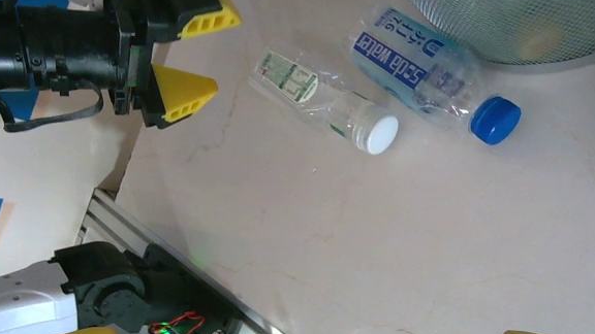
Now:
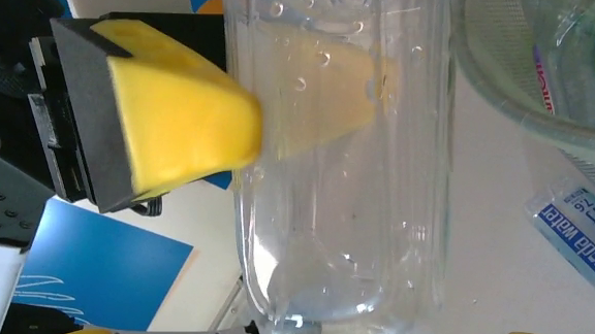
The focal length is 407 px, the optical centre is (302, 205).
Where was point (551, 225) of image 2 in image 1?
[366, 54]
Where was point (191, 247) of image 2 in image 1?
[1, 201]
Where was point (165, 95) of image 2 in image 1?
out of view
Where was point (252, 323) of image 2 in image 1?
[64, 252]
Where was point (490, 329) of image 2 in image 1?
[332, 193]
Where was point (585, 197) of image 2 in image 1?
[394, 15]
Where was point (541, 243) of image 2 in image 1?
[368, 90]
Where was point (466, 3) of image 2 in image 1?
out of view
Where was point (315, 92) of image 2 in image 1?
out of view
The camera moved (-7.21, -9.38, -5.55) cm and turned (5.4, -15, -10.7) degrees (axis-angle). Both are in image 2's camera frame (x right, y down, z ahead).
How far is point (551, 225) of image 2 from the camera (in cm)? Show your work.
Match in image 1: (366, 54)
Lens distortion: small
Without the rotation = (366, 54) rotated by (-5.4, 15, 10.7) degrees = (504, 111)
Shift in y = 111 − 225 = -114 px
Pixels from centre = 111 − 205 = -94 px
Depth = (focal length × move down − pixels from centre × move ahead) ÷ shift = (407 × (-9.38) − (-94) × (-5.55)) ÷ (-114) = (-3817.66 − 521.7) ÷ (-114) = -4339.36 ÷ (-114) = 38.1 cm
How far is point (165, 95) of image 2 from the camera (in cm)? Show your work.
Match in image 1: out of view, so can't triangulate
Estimated depth ≈ 9.4 cm
